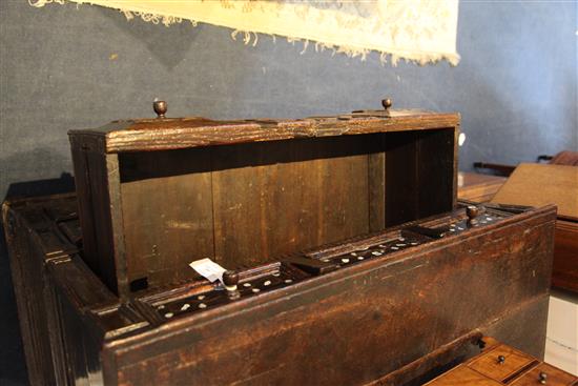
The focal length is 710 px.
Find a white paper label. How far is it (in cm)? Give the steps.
Location: (208, 269)
Opposite edges: (191, 262), (222, 276)
Size in pixels = √((222 - 191)² + (276 - 262)²) = 34 px
Real size ≈ 7.0 cm
Distance from the camera = focal length · real size / size in pixels = 710 · 7.0 / 34 = 146.2 cm
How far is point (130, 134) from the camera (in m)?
1.38
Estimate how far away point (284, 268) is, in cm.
152.5
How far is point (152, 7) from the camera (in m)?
2.17
